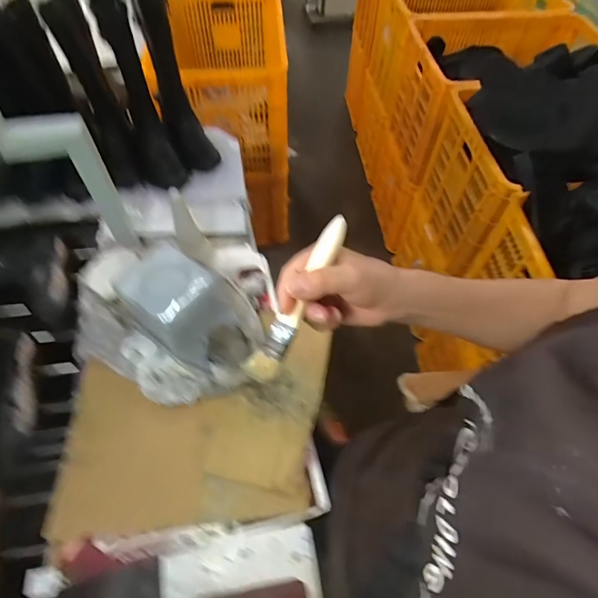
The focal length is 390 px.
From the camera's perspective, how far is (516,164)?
2.747 ft

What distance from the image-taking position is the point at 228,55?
177.6cm

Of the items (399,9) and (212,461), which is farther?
(399,9)

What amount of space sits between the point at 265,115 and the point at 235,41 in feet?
2.325

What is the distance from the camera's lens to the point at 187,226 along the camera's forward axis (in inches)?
25.92

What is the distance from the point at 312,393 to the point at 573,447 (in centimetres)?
42.1

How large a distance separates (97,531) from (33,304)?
15.78 inches

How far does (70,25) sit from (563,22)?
191.5 centimetres

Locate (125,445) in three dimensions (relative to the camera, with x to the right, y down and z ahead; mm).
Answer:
(-232, 196, 518)

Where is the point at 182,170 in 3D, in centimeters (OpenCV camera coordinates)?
(-24.3, -27.1, 81.7)

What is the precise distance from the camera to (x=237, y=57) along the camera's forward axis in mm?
1779

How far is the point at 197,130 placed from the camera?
0.834 metres

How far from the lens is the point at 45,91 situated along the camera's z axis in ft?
2.342

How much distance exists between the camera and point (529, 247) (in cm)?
76.0

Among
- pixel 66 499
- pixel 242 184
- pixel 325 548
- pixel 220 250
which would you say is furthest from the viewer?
pixel 242 184

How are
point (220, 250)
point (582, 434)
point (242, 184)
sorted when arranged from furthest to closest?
point (242, 184) → point (220, 250) → point (582, 434)

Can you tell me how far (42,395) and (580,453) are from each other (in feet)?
2.284

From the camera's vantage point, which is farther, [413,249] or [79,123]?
[413,249]

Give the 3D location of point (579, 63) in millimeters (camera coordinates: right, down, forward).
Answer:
(694, -583, 969)

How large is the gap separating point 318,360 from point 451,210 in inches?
33.83

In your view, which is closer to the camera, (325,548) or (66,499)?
(325,548)

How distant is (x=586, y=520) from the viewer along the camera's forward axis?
0.494 feet

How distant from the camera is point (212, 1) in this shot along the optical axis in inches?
60.21
